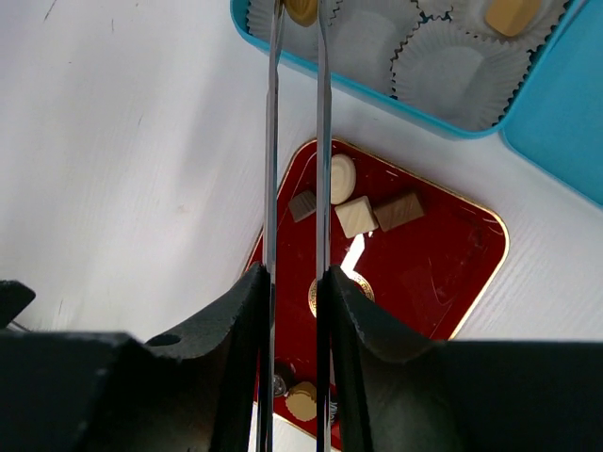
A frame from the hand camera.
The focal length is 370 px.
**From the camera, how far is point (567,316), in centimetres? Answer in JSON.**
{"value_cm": 26.9}

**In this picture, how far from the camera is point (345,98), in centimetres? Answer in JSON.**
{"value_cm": 27.7}

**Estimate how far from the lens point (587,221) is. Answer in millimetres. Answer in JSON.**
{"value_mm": 254}

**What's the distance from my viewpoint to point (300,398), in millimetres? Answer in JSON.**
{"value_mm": 313}

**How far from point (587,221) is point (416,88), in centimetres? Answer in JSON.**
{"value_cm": 15.0}

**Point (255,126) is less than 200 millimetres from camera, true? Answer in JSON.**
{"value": false}

